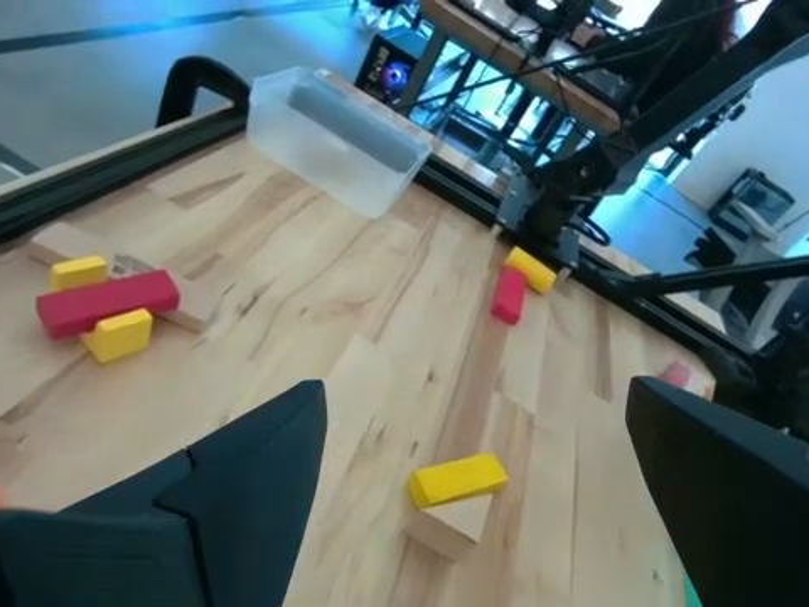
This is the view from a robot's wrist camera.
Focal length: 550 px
- If I crop the image to keep only what lies left of the gripper, will the red block @ (x=75, y=309) still be in the crop?
(1) yes
(2) no
- (1) yes
- If someone who confuses left with right were asked to point at the object on the left here, which would they point at, the red block @ (x=75, y=309) or the yellow block @ (x=467, y=478)?
(1) the red block
(2) the yellow block
- (2) the yellow block
- Trimming the image from the bottom edge upward, which of the wood block @ (x=445, y=525) or the red block @ (x=75, y=309) stays visible longer?
(1) the red block
(2) the wood block
- (1) the red block
